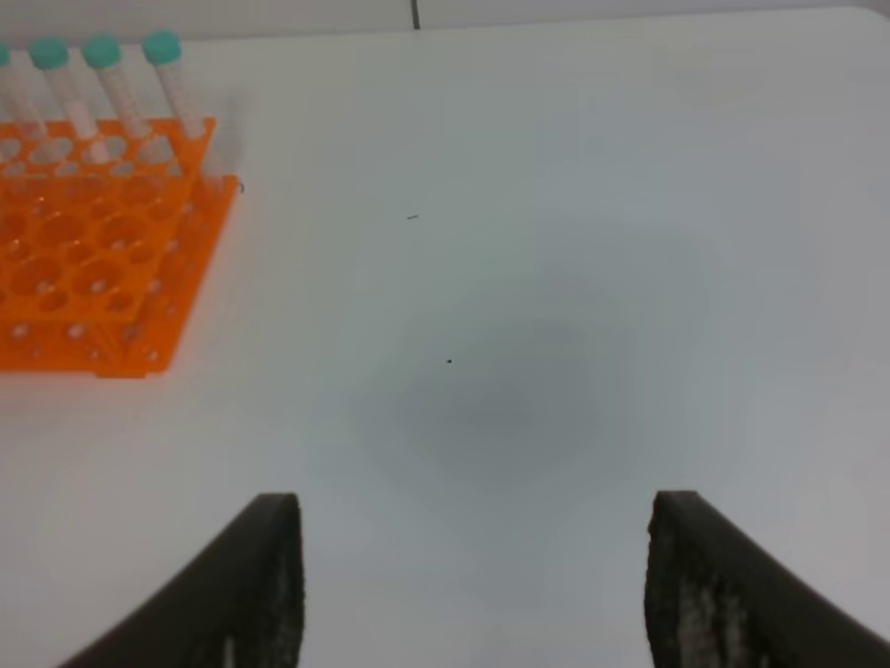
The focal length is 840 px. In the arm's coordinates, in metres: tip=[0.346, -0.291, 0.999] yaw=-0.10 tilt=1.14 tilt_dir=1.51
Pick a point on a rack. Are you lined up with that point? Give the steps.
Rack: at (98, 266)
Going straight down, the gripper lands: below the image
Offset right in the image ≈ -0.196 m
Offset up in the image ≈ 0.285 m
Image right, in the arm's axes = (cos(yaw), sin(yaw)) = (cos(-0.10), sin(-0.10)) = (0.995, -0.100)
Image up, in the arm's axes = (-sin(yaw), cos(yaw)) = (0.100, 0.995)
Move = offset right * image right + offset up * image up = -0.196 * (0.995, -0.100) + 0.285 * (0.100, 0.995) = (-0.167, 0.303) m
Target = tip + move = (0.346, -0.291) + (-0.167, 0.303) = (0.179, 0.012) m
Length of the move = sqrt((-0.167)^2 + 0.303^2) = 0.346 m
Lined up (within 0.02 m)? 0.346 >= 0.02, so no
